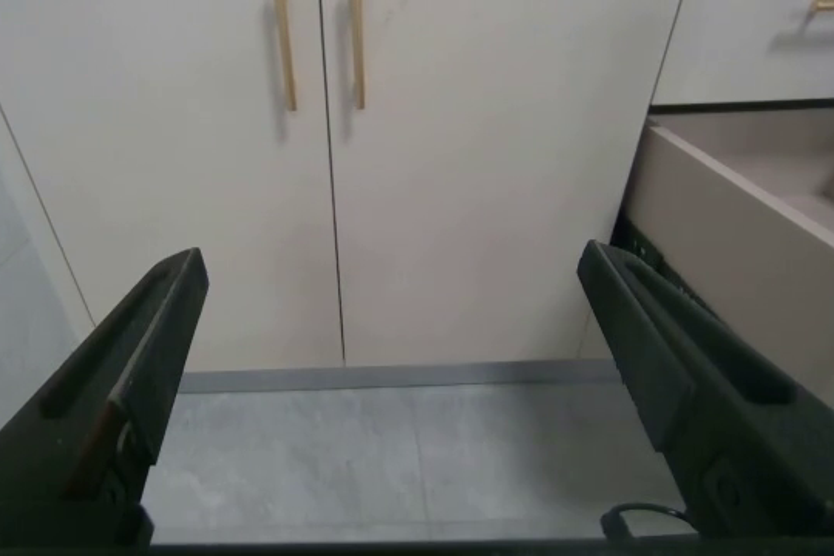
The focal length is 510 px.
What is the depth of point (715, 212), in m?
0.582
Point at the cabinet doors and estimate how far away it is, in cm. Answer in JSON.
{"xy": [322, 155], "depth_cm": 68.3}
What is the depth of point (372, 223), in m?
0.752
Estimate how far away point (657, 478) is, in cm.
88.9
